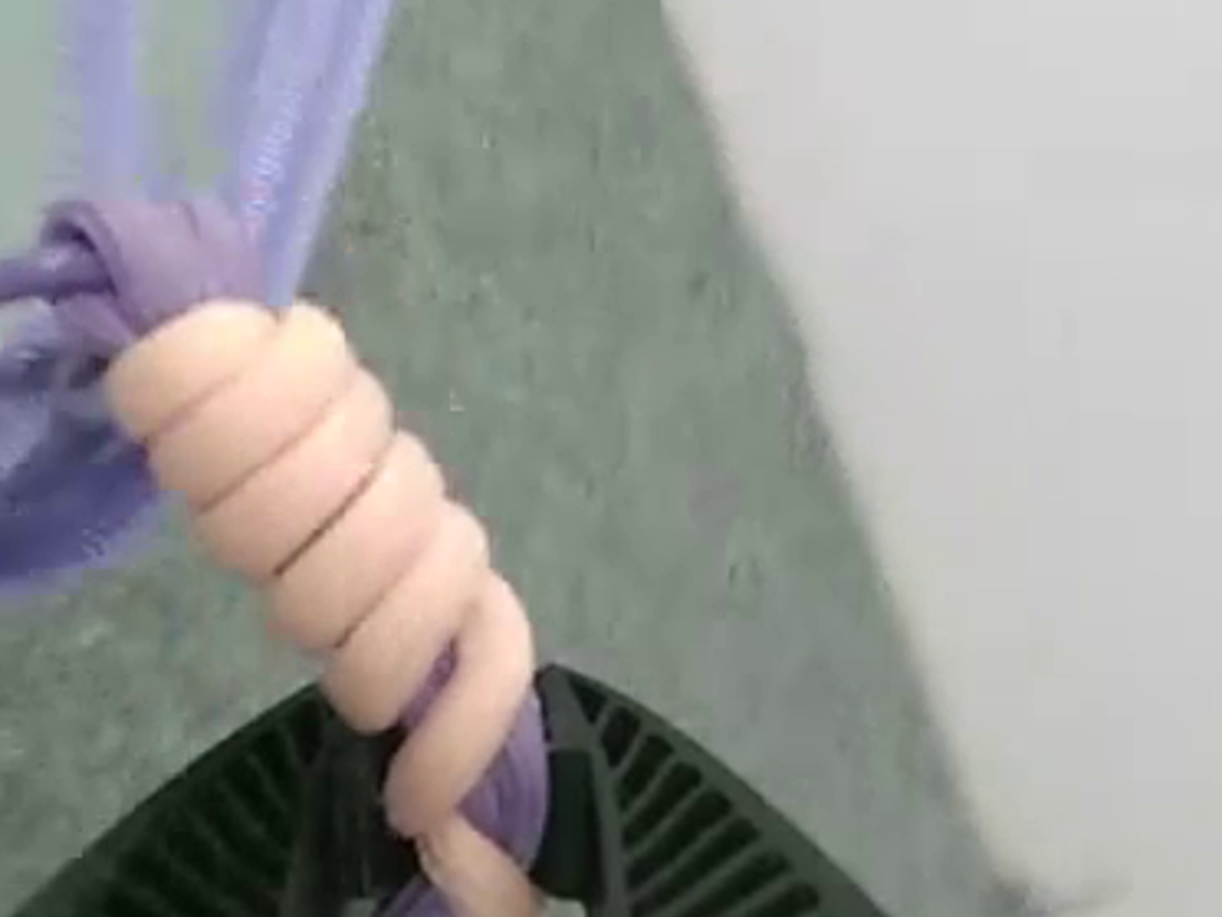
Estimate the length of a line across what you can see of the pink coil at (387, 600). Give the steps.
True size ≈ 1.4 cm
Edge pixels: (314, 651), (485, 534)
Apparent size = √((485 − 314)² + (651 − 534)²) = 207 px
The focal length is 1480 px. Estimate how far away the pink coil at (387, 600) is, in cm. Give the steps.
Distance = focal length × true size / apparent size = 1480 × 1.4 / 207 = 10.0 cm
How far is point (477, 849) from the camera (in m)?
0.104
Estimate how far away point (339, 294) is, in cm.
41.7
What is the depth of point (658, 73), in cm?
54.8
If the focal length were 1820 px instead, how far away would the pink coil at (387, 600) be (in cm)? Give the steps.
Distance = focal length × true size / apparent size = 1820 × 1.4 / 207 = 12.3 cm
